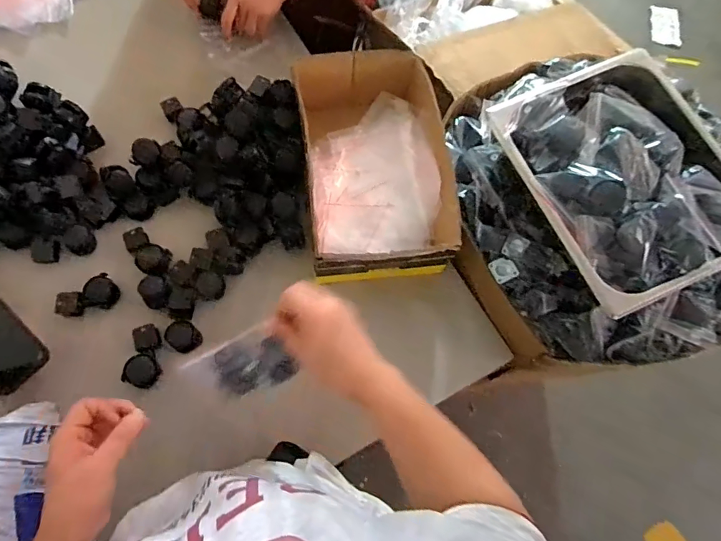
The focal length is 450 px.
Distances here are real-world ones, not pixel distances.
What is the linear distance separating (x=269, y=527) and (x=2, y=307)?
1.789ft

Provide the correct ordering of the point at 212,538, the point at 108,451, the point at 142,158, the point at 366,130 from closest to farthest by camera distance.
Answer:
1. the point at 212,538
2. the point at 108,451
3. the point at 142,158
4. the point at 366,130

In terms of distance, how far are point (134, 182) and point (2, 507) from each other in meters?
0.472

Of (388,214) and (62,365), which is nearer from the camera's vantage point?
(62,365)

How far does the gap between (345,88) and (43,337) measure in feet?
2.013

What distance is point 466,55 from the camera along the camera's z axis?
94.6 cm

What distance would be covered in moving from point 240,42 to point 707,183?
78.4cm

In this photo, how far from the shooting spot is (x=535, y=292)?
26.28 inches

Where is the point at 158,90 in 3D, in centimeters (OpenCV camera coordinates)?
(-36.2, -32.2, 79.6)

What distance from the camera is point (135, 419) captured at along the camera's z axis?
412 millimetres

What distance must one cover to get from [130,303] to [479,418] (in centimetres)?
123.0

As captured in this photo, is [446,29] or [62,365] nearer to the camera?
[62,365]

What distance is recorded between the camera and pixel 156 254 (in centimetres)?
69.3

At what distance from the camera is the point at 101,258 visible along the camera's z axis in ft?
2.273

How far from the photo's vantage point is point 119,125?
0.780 metres

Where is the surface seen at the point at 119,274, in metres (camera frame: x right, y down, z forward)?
(-0.377, 0.006, 0.685)

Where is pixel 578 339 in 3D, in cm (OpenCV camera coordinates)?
(30.5, 9.7, 66.0)

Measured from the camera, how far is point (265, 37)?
87.1cm

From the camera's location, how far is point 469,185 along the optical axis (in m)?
0.721

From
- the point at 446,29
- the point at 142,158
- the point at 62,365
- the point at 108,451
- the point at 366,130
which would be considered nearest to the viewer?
the point at 108,451

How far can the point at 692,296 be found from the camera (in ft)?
2.291

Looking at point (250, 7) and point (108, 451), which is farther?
point (250, 7)

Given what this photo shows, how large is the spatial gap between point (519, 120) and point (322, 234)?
0.322 m
